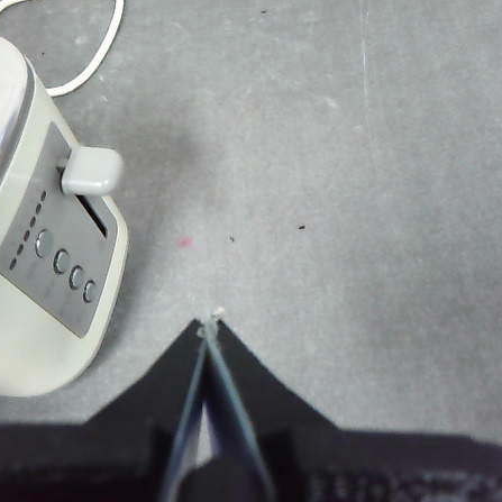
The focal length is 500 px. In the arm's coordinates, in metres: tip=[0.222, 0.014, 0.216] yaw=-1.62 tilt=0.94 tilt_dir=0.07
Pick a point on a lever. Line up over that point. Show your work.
Lever: at (92, 171)
Going straight down, the gripper lands at: (265, 454)
Gap right in the picture ≈ -0.076 m
Gap up in the picture ≈ 0.114 m
Picture right, in the arm's axes = (cos(yaw), sin(yaw)) = (cos(-1.62), sin(-1.62)) = (-0.049, -0.999)
Picture up, in the arm's axes = (-sin(yaw), cos(yaw)) = (0.999, -0.049)
Move = gap right × picture right + gap up × picture up = -0.076 × (-0.049, -0.999) + 0.114 × (0.999, -0.049) = (0.118, 0.070) m
New position = tip + move = (0.222, 0.014) + (0.118, 0.070) = (0.340, 0.084) m
Length of the move = √(0.118² + 0.070²) = 0.137 m
Lined up to begin with (within 0.02 m)? 0.137 ≥ 0.02, so no
